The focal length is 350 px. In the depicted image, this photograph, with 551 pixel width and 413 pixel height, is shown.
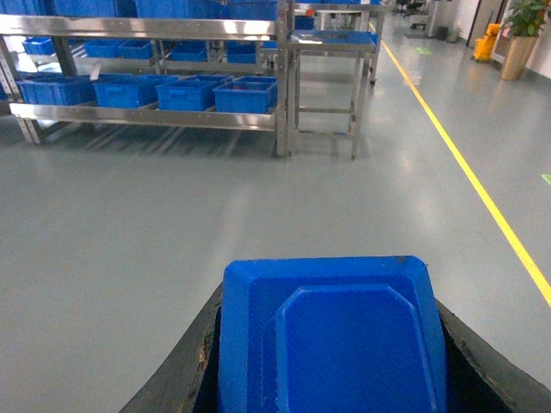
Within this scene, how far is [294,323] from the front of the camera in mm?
66

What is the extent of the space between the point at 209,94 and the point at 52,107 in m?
1.048

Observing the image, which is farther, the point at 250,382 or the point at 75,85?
the point at 75,85

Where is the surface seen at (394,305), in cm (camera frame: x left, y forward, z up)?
(-2.2, 6.9, -1.8)

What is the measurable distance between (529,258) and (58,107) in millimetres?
2901

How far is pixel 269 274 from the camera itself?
70 mm

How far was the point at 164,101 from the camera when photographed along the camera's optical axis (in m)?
2.296

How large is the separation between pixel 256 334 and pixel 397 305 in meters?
0.028

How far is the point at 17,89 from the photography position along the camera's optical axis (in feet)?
7.728

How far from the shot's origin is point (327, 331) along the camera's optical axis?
0.066 metres

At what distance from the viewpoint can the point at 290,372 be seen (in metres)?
0.063

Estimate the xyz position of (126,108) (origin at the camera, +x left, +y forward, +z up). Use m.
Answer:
(1.028, 2.290, 0.708)

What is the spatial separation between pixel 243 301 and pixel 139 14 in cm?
241.7

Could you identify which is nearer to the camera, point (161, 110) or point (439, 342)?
point (439, 342)

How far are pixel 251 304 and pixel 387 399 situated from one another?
31 millimetres

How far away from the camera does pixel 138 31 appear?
198.8cm

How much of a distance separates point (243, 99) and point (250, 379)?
7.459 ft

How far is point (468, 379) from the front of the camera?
2.63 inches

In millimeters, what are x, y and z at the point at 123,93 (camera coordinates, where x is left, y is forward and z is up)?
(1063, 2313, 820)

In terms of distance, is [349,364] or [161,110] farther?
[161,110]

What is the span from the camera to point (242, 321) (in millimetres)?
68
